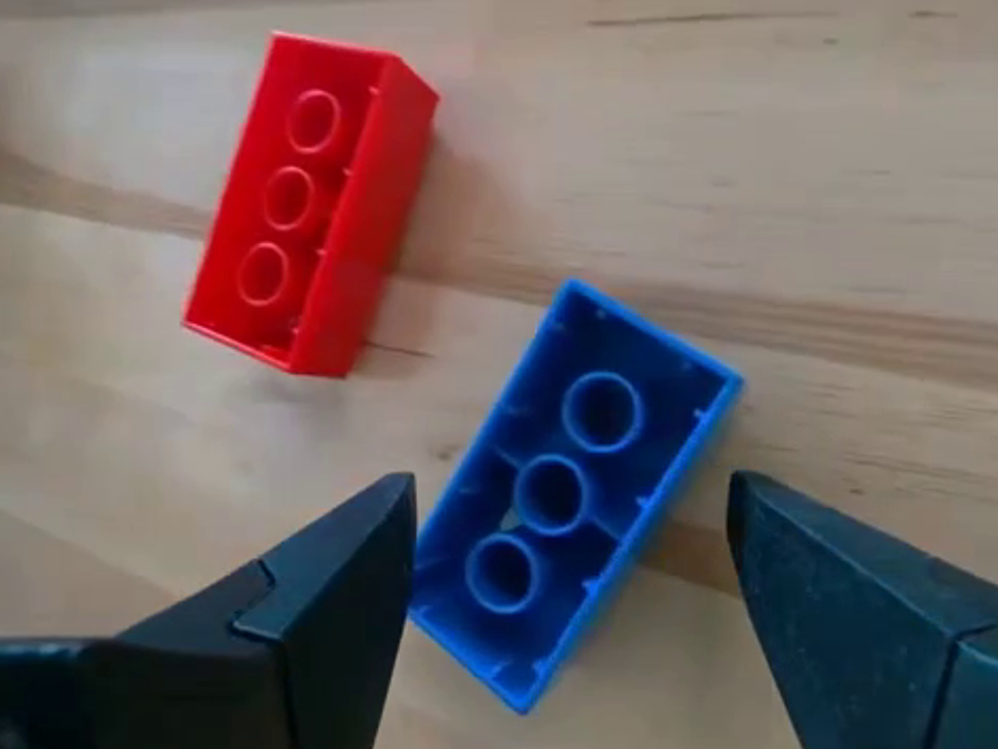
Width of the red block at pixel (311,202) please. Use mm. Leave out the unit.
37
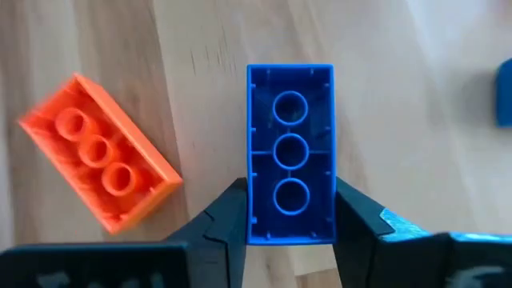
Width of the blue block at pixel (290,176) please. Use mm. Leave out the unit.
31
